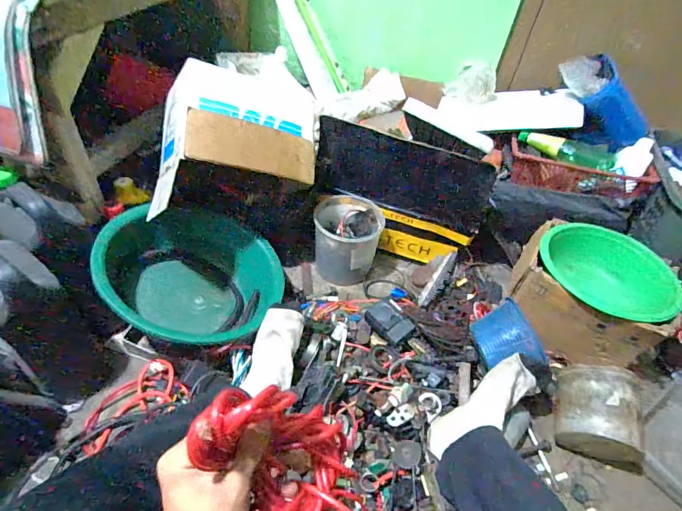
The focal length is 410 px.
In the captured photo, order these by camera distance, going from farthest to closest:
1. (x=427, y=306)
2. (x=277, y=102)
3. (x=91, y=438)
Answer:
1. (x=427, y=306)
2. (x=277, y=102)
3. (x=91, y=438)

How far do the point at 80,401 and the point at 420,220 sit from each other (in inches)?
32.77

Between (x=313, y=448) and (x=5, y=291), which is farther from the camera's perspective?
(x=5, y=291)

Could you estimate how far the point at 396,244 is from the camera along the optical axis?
108.1cm

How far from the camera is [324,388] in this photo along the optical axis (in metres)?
0.708

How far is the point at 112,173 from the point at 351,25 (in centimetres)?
72.8

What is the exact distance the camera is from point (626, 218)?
3.197ft

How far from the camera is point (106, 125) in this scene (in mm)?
816

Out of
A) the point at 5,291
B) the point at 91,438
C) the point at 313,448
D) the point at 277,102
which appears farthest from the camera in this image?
the point at 277,102

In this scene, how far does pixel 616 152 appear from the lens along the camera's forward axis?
38.58 inches

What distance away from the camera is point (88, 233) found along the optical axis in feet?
2.512

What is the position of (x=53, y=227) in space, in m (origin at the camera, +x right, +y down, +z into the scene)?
(-0.497, -0.048, 0.713)

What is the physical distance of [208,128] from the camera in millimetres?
737

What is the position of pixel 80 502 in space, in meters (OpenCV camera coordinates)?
(-0.445, 0.424, 0.694)

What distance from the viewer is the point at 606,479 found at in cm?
73.2

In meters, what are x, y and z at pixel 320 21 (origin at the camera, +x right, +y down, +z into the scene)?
(-0.054, -0.622, 1.102)

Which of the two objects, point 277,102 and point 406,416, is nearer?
point 406,416

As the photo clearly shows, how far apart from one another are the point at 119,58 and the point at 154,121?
0.527ft

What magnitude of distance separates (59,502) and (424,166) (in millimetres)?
983

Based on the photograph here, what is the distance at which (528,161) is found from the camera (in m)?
1.022

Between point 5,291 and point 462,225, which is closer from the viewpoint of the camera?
point 5,291

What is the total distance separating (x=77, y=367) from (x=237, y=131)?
53.1cm

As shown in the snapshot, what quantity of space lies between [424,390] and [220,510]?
1.879 ft
